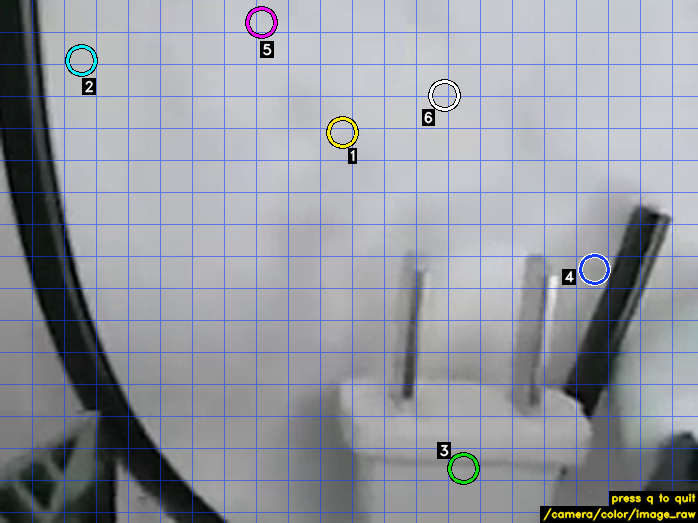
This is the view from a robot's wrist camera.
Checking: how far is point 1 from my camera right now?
12.4 cm
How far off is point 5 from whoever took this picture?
11.9 cm
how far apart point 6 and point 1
1.1 cm
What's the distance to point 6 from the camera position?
12.4 cm
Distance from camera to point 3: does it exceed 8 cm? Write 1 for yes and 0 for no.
1
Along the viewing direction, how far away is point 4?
13.4 cm
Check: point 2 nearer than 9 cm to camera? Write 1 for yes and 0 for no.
0
